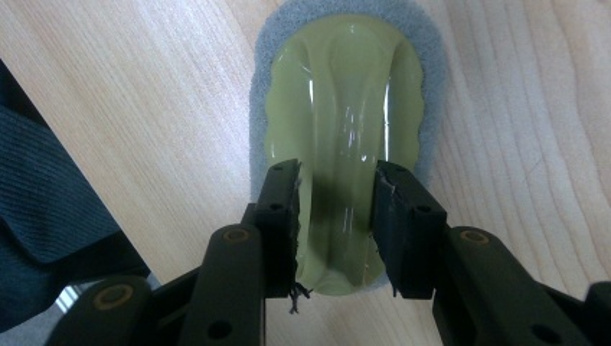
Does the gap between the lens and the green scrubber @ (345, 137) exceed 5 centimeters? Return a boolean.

true

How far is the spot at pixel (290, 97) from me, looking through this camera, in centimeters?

The camera is 9.7 centimeters from the spot at pixel (290, 97).

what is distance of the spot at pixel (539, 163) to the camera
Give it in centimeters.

Roughly 15.0 centimeters.

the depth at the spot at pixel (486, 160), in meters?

Roughly 0.152 meters from the viewpoint.

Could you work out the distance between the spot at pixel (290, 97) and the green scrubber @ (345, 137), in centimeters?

approx 2.2 centimeters

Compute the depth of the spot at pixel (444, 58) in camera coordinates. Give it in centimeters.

Approximately 13.9 centimeters.

